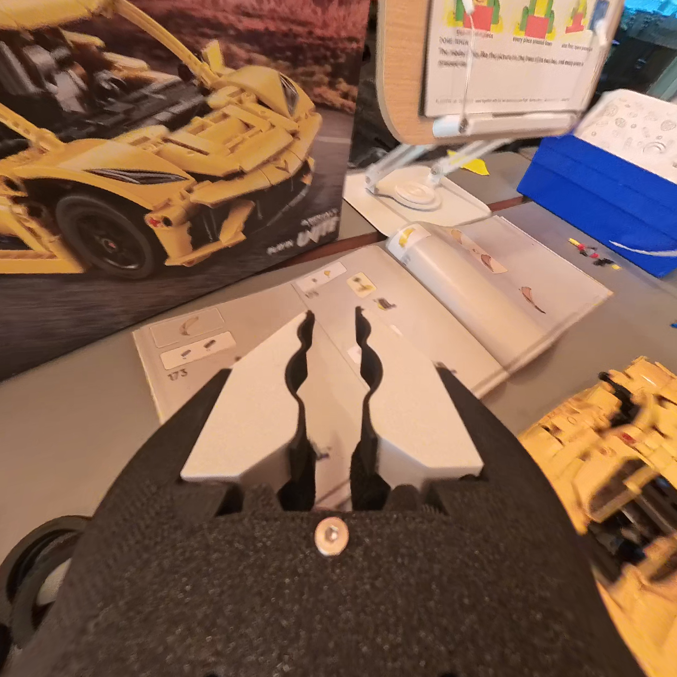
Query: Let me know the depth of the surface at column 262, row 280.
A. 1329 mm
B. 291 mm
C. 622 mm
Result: B
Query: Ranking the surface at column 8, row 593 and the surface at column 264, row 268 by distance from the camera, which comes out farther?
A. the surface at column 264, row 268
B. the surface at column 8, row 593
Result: A
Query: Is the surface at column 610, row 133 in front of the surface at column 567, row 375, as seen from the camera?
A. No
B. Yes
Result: A
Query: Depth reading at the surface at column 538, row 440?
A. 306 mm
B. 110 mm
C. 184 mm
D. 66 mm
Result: C
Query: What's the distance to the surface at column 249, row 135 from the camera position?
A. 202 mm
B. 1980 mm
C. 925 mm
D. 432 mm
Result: A
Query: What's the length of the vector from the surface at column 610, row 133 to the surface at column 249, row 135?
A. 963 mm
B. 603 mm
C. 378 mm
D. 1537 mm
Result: B
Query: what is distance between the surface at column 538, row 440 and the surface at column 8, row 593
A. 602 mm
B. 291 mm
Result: B
